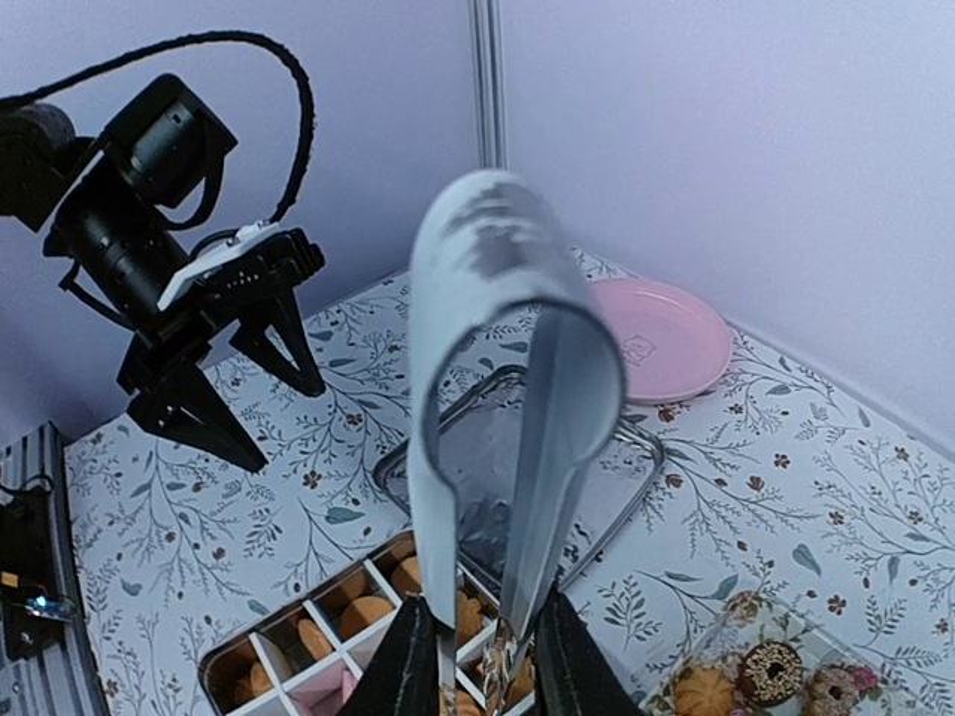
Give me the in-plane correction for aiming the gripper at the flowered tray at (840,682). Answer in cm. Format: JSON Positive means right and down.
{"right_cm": 23.4, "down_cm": 20.1}

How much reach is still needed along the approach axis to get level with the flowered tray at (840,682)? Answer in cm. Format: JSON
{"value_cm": 4.9}

